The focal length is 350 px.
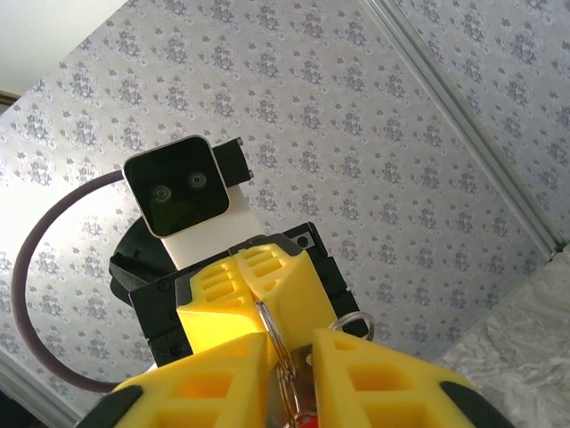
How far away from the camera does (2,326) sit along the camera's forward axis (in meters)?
0.69

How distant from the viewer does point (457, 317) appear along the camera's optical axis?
31.04 inches

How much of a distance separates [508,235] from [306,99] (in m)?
0.54

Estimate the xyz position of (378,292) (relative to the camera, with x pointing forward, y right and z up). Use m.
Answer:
(0.759, 0.203, -0.169)

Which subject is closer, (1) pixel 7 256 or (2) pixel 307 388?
(2) pixel 307 388

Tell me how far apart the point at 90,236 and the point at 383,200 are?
597mm

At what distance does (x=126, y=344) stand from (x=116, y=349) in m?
0.02

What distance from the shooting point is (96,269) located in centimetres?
68.9

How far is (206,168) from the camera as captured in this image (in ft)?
0.58

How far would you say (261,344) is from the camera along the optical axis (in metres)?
0.08

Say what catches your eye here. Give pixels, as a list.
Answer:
- keys (305,419)
- keyring (269,325)
- short chain (283,379)

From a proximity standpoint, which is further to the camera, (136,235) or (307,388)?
(136,235)

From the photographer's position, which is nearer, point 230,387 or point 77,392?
point 230,387

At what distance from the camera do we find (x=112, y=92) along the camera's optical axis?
65.1 cm

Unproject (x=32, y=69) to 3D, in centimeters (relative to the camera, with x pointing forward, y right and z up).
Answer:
(212.9, -156.9, 89.3)

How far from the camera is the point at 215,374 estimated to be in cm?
7.1

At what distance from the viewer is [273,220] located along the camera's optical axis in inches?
28.15

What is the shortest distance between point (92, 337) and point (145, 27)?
619 millimetres
